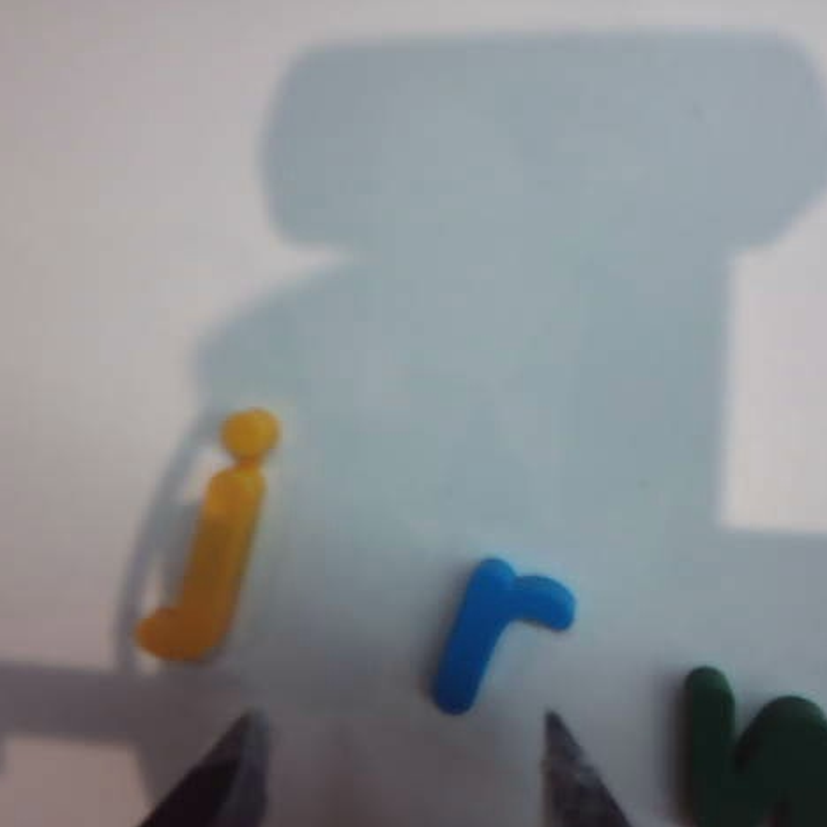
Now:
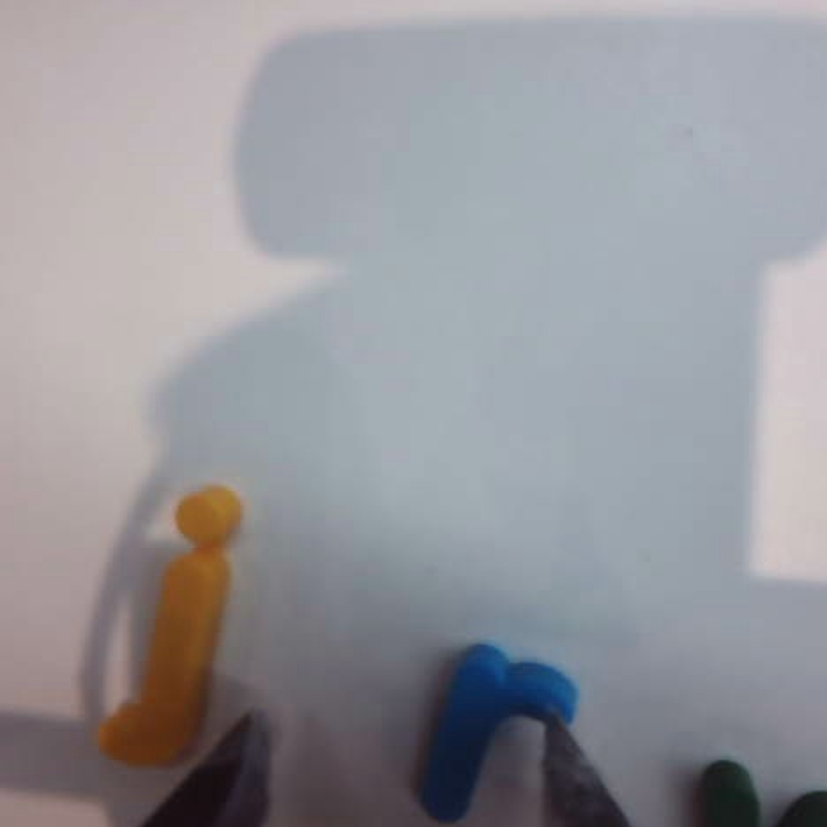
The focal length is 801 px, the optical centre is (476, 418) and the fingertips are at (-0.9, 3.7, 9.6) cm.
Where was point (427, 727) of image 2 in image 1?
[441, 627]
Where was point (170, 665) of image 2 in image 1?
[208, 568]
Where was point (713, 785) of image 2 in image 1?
[694, 688]
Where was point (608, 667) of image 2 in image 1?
[603, 580]
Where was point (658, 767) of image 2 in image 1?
[646, 671]
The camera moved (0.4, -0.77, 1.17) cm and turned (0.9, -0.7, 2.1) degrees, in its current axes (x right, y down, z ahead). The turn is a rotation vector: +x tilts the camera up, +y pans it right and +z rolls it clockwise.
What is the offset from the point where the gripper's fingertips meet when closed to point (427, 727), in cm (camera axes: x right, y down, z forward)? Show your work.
In image 1: (441, 627)
Lens distortion: small
Corrected for the turn = (441, 627) rotated by (-0.9, 0.7, -2.1) degrees = (459, 641)
Shift in y = 641 - 727 = -86 px
Pixels from centre = 641 - 418 = 223 px
Depth = (focal length · move down - pixels from centre · move ahead) / shift = (801 · (-0.77) - 223 · 1.17) / (-86) = (-616.77 - 260.91) / (-86) = -877.68 / (-86) = 10.2 cm
Right of the camera = (x - centre x) · depth / focal length = (427 - 476) · 10.2 / 801 = -0.6 cm
Down from the camera = (y - centre y) · depth / focal length = (727 - 418) · 10.2 / 801 = 3.9 cm
From the fingertips = (right, down, depth) - fingertips = (-0.6, 3.9, 10.2) - (-0.9, 3.7, 9.6) = (0.3, 0.2, 0.6) cm
Between the fingers? yes
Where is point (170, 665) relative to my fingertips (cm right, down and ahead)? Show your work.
In image 1: (208, 568)
Lens distortion: small
Corrected for the turn = (208, 568) rotated by (-0.9, 0.7, -2.1) degrees = (224, 590)
Shift in y = 590 - 665 = -75 px
Pixels from centre = 590 - 418 = 172 px
Depth = (focal length · move down - pixels from centre · move ahead) / shift = (801 · (-0.77) - 172 · 1.17) / (-75) = (-616.77 - 201.24) / (-75) = -818.01 / (-75) = 10.9 cm
Right of the camera = (x - centre x) · depth / focal length = (170 - 476) · 10.9 / 801 = -4.2 cm
Down from the camera = (y - centre y) · depth / focal length = (665 - 418) · 10.9 / 801 = 3.4 cm
From the fingertips = (right, down, depth) - fingertips = (-4.2, 3.4, 10.9) - (-0.9, 3.7, 9.6) = (-3.3, -0.3, 1.3) cm
Between the fingers? maybe
